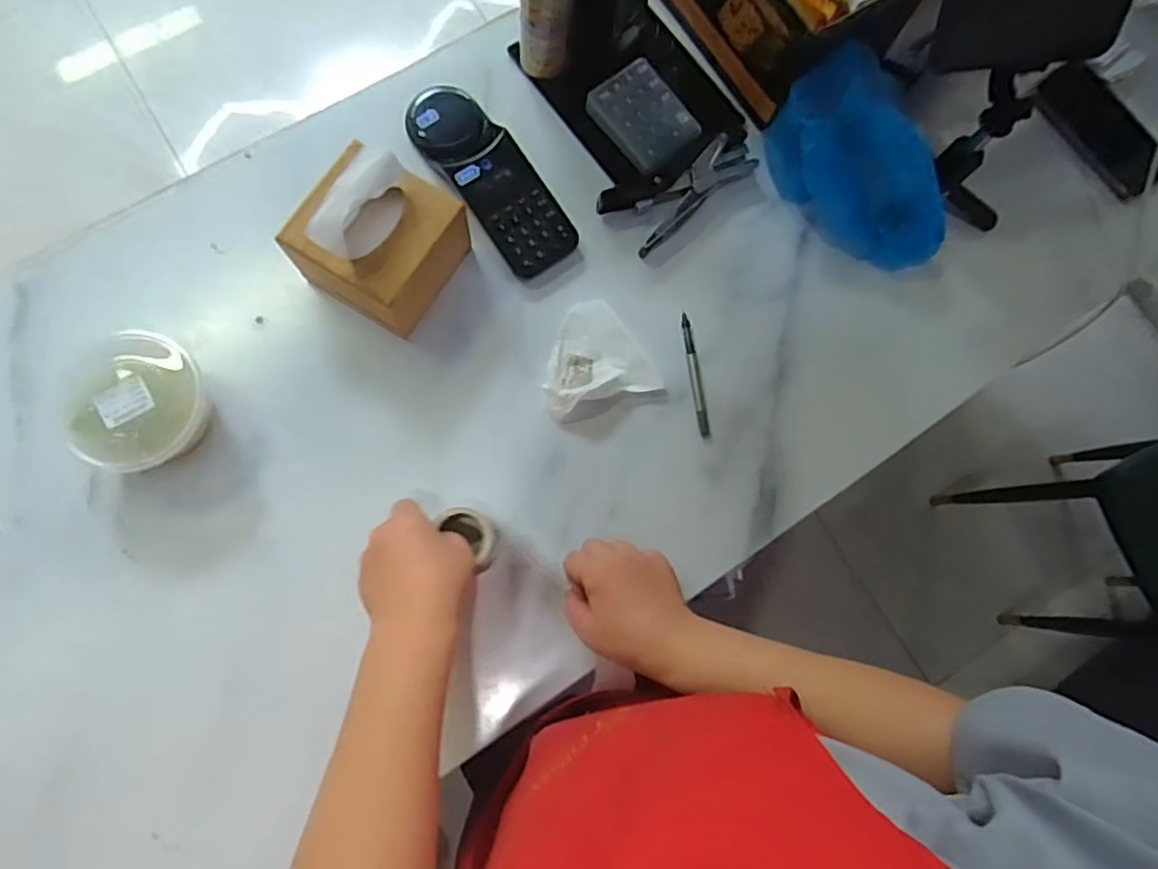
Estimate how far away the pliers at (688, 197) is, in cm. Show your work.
Edges: (638, 254), (759, 160)
Physical size across the line of sight ≈ 15.3 cm
Apparent size = sqrt((759 - 638)^2 + (254 - 160)^2) = 153 px
Focal length ≈ 650 px
Distance = focal length * physical size / apparent size = 650 * 15.3 / 153 = 65.0 cm
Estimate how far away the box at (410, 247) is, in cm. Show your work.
Edges: (312, 189), (447, 282)
Physical size across the line of sight ≈ 14.3 cm
Apparent size = sqrt((447 - 312)^2 + (282 - 189)^2) = 164 px
Distance = focal length * physical size / apparent size = 650 * 14.3 / 164 = 56.7 cm
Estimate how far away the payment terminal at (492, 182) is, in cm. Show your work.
Edges: (423, 90), (558, 263)
Physical size across the line of sight ≈ 21.5 cm
Apparent size = sqrt((558 - 423)^2 + (263 - 90)^2) = 219 px
Distance = focal length * physical size / apparent size = 650 * 21.5 / 219 = 63.8 cm
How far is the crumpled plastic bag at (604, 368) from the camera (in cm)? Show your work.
Edges: (547, 404), (657, 369)
Physical size across the line of sight ≈ 10.8 cm
Apparent size = sqrt((657 - 547)^2 + (404 - 369)^2) = 115 px
Distance = focal length * physical size / apparent size = 650 * 10.8 / 115 = 61.0 cm
